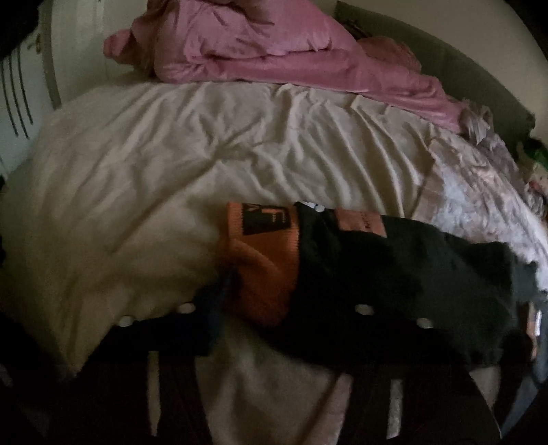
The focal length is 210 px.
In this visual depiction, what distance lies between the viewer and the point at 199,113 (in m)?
0.27

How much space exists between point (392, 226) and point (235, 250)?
4.94 inches

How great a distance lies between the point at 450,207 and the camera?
0.19m

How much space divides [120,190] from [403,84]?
0.80 meters

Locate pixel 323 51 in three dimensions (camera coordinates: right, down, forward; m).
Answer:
(0.141, -0.475, 0.450)

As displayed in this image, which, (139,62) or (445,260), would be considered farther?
(139,62)

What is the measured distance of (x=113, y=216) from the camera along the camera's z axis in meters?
0.13

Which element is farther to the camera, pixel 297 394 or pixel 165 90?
pixel 165 90

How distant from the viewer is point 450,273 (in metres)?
0.13

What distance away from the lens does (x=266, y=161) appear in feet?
0.67

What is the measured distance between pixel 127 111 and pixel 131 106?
0.02 m

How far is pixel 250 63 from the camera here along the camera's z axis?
0.39m

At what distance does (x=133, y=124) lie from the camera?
23.6 centimetres

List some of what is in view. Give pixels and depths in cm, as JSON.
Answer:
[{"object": "cream sheet", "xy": [171, 164], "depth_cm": 18.8}, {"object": "orange cuff", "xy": [264, 260], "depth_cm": 11.8}]

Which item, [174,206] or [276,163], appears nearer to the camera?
[174,206]

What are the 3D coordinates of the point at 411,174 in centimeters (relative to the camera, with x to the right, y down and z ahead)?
(17.9, -5.6, 22.7)

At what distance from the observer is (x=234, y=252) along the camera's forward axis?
12.2 cm

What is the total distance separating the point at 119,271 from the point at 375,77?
2.399 ft
